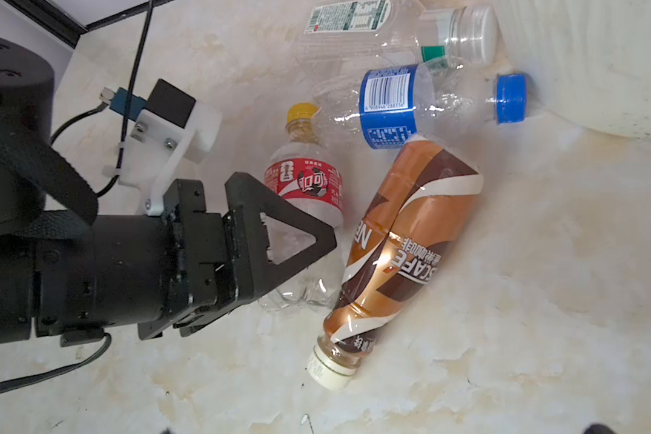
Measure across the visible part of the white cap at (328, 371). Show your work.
Actual size ≈ 3.0 cm
Edges: (309, 360), (348, 383)
Apparent size = √((348 − 309)² + (383 − 360)²) = 45 px
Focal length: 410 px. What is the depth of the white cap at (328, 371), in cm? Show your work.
Distance from the camera = focal length × actual size ÷ apparent size = 410 × 3.0 ÷ 45 = 27.3 cm
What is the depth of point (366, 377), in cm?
28.2
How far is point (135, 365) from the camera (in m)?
0.379
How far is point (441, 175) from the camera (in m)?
0.242
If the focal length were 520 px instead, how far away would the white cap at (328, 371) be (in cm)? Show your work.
Distance from the camera = focal length × actual size ÷ apparent size = 520 × 3.0 ÷ 45 = 34.7 cm
